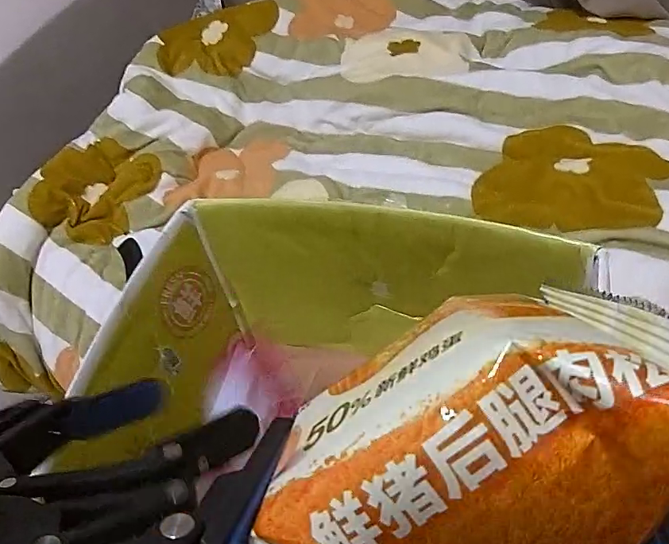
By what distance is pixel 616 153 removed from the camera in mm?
566

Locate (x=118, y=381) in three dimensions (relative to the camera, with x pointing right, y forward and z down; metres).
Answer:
(-0.131, 0.267, 0.061)

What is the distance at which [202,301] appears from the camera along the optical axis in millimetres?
317

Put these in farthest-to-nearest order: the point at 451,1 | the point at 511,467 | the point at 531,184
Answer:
the point at 451,1, the point at 531,184, the point at 511,467

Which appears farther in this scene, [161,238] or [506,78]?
[506,78]

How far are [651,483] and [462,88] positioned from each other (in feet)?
2.590

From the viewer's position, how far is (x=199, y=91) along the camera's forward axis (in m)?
0.972

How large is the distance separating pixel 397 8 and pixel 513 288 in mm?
984

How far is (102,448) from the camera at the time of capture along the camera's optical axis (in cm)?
25.5

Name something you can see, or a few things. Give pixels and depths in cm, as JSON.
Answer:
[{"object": "quilt", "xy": [601, 94], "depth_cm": 64.0}, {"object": "box", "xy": [362, 268], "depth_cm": 27.6}, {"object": "orange-and-cream snack bag", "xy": [522, 475], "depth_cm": 6.0}]

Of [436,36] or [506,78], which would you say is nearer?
[506,78]

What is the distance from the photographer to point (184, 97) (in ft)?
3.154

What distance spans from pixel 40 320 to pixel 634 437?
37.61 inches

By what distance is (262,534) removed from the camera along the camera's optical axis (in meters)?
0.074

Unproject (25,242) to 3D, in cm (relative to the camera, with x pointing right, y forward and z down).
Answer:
(-58.4, 77.9, -6.2)

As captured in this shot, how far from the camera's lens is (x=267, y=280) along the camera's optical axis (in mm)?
316

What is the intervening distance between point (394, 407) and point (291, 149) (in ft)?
2.705

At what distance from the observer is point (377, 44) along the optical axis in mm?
892
